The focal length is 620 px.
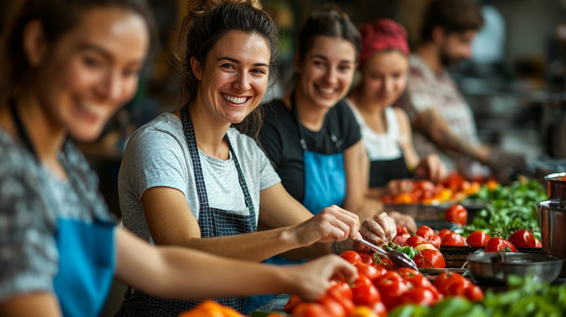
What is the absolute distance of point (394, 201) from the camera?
3.79m

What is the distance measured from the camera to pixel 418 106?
5.06m

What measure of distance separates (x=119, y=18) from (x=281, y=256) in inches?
75.0

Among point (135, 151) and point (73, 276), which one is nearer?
point (73, 276)

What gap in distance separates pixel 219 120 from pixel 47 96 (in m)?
1.13

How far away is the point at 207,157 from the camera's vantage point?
7.99 ft

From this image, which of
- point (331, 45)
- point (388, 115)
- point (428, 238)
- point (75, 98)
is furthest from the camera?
point (388, 115)

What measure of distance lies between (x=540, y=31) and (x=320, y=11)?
32.8ft

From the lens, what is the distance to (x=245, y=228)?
2.51 meters

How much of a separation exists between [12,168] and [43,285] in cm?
26

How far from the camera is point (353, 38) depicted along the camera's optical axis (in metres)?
3.38

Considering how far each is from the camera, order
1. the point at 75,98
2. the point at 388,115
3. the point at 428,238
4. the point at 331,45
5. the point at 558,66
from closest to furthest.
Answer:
the point at 75,98, the point at 428,238, the point at 331,45, the point at 388,115, the point at 558,66

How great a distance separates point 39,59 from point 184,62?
122cm

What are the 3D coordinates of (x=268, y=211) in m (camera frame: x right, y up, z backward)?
(-0.07, -0.24, -2.79)

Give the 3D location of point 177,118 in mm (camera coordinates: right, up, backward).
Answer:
(-420, 159, -2453)

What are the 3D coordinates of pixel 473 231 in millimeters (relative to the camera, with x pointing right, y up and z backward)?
(866, -333, -2807)

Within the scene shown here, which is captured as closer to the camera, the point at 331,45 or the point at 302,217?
the point at 302,217

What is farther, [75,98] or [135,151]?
[135,151]

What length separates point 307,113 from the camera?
134 inches

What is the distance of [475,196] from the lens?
3901 millimetres

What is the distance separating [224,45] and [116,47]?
3.48ft

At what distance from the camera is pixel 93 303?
5.01ft

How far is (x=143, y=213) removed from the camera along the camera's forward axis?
7.61 feet
